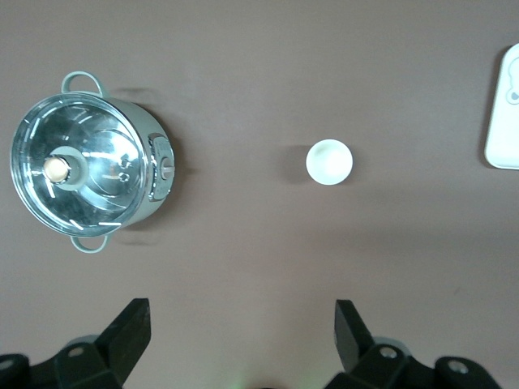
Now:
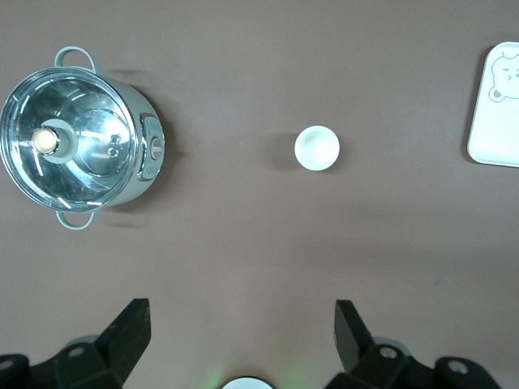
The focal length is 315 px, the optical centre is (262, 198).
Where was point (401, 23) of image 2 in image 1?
[412, 27]
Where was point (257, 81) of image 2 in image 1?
[265, 94]
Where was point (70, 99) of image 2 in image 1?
[77, 122]
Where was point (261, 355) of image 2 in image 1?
[279, 367]
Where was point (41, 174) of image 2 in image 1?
[54, 197]
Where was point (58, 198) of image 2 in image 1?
[72, 222]
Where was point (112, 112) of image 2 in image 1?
[120, 132]
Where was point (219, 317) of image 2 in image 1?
[235, 330]
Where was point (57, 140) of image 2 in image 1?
[68, 168]
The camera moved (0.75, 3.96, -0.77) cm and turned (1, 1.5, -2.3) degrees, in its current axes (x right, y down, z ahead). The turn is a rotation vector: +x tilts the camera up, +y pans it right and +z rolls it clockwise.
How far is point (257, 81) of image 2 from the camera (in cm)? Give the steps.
In image 1: (265, 94)
Lens distortion: small
Corrected for the turn = (265, 94) rotated by (-1, -1.5, 2.3) degrees = (261, 100)
Parallax in y = 100 - 81 = 19 px
Pixels from centre = 100 - 198 = -98 px
Depth = (focal length * move down - pixels from centre * move ahead) / parallax = (315 * 3.96 - (-98) * (-0.77)) / 19 = (1247.4 - 75.46) / 19 = 1171.94 / 19 = 61.7 cm
